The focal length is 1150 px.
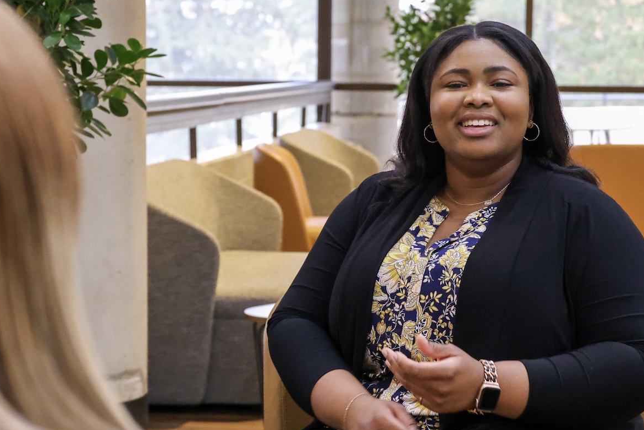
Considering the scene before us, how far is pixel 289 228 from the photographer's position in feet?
19.0

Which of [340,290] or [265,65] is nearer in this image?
[340,290]

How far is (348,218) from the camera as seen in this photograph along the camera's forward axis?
85.0 inches

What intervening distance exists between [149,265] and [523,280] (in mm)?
2538

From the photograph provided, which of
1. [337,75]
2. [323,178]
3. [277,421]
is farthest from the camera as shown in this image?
[337,75]

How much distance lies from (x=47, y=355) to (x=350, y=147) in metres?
7.26

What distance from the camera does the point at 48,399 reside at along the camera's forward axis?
55 cm

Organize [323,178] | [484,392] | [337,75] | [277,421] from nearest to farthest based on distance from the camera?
[484,392] < [277,421] < [323,178] < [337,75]

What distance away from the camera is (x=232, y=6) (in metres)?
10.6

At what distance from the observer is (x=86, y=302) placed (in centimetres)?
377

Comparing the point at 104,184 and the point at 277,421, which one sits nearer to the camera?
the point at 277,421

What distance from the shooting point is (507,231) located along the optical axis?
1.96 m

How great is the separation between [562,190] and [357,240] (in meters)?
0.38

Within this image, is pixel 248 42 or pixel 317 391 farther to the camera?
pixel 248 42

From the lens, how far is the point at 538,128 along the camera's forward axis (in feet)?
7.11

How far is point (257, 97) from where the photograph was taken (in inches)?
276

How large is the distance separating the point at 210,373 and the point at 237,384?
0.36ft

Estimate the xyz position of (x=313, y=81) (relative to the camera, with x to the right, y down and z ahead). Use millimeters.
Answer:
(-71, -1148, 9920)

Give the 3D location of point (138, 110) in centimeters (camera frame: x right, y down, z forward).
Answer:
(-60, -34, 377)

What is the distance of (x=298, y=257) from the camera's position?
188 inches

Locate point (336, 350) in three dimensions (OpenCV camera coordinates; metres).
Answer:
(0.03, 0.24, 2.03)

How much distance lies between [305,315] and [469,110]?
1.59 feet

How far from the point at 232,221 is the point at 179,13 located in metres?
5.93
